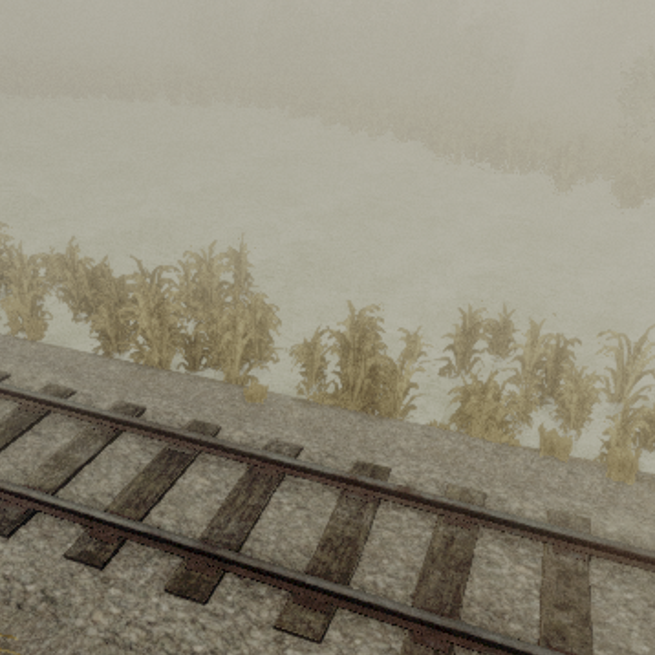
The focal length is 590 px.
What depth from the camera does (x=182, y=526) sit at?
22.0 feet

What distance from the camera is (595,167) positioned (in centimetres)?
2209

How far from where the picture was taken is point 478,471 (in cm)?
769

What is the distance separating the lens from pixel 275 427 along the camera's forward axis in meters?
8.35

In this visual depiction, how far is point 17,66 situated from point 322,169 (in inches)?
879

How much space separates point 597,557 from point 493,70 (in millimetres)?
31600

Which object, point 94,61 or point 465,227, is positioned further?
point 94,61

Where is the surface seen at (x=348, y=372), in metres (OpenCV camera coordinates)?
(0.36, 0.70, 9.08)

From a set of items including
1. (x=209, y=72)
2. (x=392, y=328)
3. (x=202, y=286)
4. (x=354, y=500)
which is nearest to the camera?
(x=354, y=500)

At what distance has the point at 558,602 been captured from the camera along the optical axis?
572cm

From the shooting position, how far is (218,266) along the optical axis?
1270cm

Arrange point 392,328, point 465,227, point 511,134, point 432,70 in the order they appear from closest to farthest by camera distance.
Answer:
point 392,328 < point 465,227 < point 511,134 < point 432,70

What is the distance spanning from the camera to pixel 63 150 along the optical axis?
27.4 meters

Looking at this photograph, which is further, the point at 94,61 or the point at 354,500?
the point at 94,61

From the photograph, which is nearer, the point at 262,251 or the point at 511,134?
the point at 262,251

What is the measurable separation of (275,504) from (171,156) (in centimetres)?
2310

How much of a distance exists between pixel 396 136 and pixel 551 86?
22198 mm

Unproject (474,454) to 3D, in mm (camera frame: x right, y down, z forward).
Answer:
(2065, 1766, 7970)

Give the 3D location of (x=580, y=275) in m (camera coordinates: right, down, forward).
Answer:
(6.89, -1.41, 15.54)
